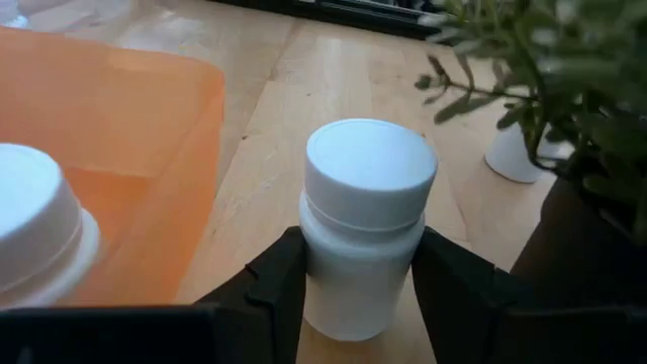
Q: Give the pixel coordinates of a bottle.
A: (361,238)
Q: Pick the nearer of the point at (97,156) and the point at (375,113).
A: the point at (97,156)
